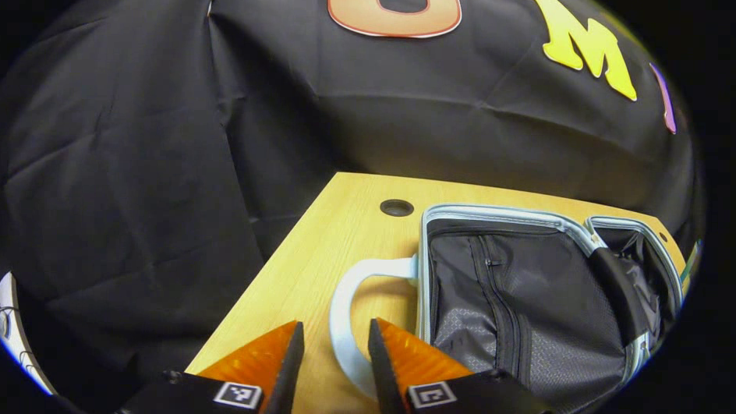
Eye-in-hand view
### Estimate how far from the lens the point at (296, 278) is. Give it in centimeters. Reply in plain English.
Measured from the camera, the point at (296, 278) is 21.1 cm away.

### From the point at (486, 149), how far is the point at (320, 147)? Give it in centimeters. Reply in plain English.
Taking depth into account, the point at (486, 149) and the point at (320, 147) are 32.9 cm apart.

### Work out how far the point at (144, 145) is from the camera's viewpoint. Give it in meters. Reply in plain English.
From where the picture was taken, the point at (144, 145) is about 0.308 m away.

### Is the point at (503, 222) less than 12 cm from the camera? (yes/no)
No

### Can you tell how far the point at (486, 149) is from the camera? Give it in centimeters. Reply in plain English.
In this image, the depth of the point at (486, 149) is roughly 43.0 cm.

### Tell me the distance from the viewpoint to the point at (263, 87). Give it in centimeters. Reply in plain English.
The distance between the lens and the point at (263, 87) is 40.8 cm.

